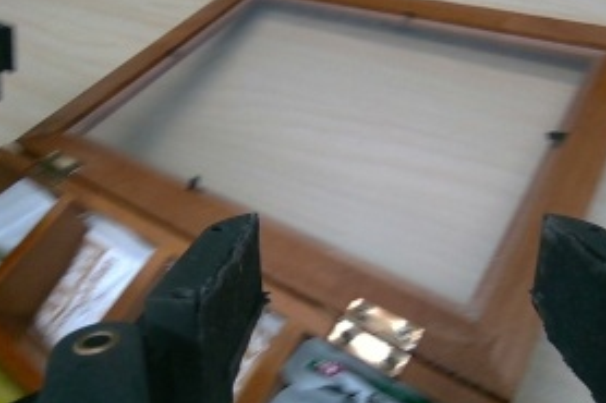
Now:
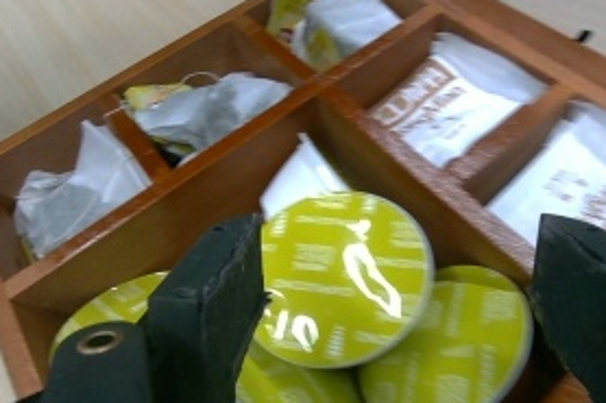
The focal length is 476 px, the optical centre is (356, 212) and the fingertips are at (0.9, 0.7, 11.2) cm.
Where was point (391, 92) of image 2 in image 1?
[57, 282]
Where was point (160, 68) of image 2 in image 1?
out of view
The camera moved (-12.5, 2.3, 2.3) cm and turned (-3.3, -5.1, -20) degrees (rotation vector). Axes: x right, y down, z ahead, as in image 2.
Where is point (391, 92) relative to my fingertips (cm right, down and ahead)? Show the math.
Match in image 1: (57, 282)
Lens distortion: small
With the camera's turn undone = (57, 282) rotated by (3.3, 5.1, 20) degrees = (112, 158)
Parallax in x = 112 − 391 = -279 px
Pixels from centre = 112 − 356 = -244 px
Depth = (focal length × move right − pixels from centre × move ahead) ÷ parallax = (476 × (-12.5) − (-244) × 2.3) ÷ (-279) = (-5950 − (-561.2)) ÷ (-279) = -5388.8 ÷ (-279) = 19.3 cm
Right of the camera = (x − centre x) × depth ÷ focal length = (391 − 356) × 19.3 ÷ 476 = 1.4 cm
Down from the camera = (y − centre y) × depth ÷ focal length = (92 − 212) × 19.3 ÷ 476 = -4.9 cm
From the fingertips = (right, down, depth) − fingertips = (1.4, -4.9, 19.3) − (0.9, 0.7, 11.2) = (0.5, -5.6, 8.1) cm
Would closing now pinch that exact spot? no
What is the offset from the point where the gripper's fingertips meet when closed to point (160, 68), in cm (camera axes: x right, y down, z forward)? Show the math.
Match in image 1: out of view, so can't triangulate
Depth ≈ 19.6 cm
Right of the camera = (x − centre x) × depth ÷ focal length = (160 − 356) × 19.6 ÷ 476 = -8.1 cm
Down from the camera = (y − centre y) × depth ÷ focal length = (68 − 212) × 19.6 ÷ 476 = -5.9 cm
From the fingertips = (right, down, depth) − fingertips = (-8.1, -5.9, 19.6) − (0.9, 0.7, 11.2) = (-9.0, -6.6, 8.4) cm
Would closing now pinch that exact spot? no
